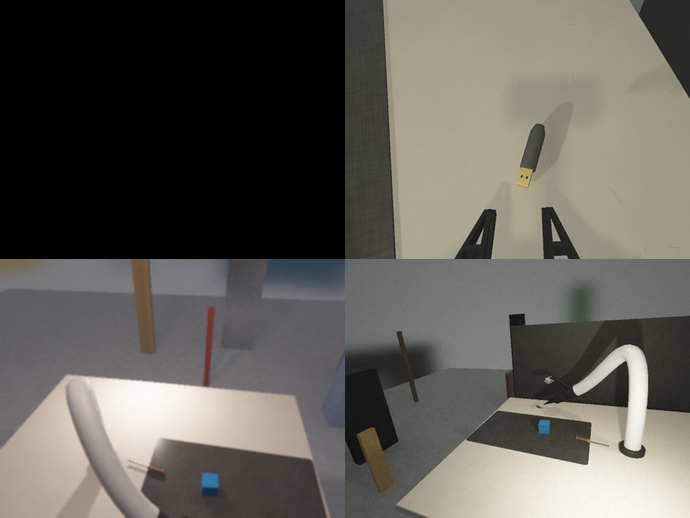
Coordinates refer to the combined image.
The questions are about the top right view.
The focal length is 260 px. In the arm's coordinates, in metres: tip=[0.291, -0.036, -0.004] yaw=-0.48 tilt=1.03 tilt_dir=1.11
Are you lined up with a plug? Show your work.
Plug: pixel (531, 155)
Spot straight below the gripper: (526, 219)
Offset right in the image ~ 0.006 m
Offset up in the image ~ 0.039 m
Image right, in the arm's axes = (cos(yaw), sin(yaw)) = (cos(-0.48), sin(-0.48)) = (0.887, -0.462)
Image up, in the arm's axes = (-sin(yaw), cos(yaw)) = (0.462, 0.887)
Move = offset right * image right + offset up * image up = 0.006 * (0.887, -0.462) + 0.039 * (0.462, 0.887) = (0.023, 0.032) m
New position = tip + move = (0.291, -0.036) + (0.023, 0.032) = (0.314, -0.004) m
Distance to move = sqrt(0.023**2 + 0.032**2) = 0.039 m
Lined up (within 0.02 m)? 0.039 >= 0.02, so no
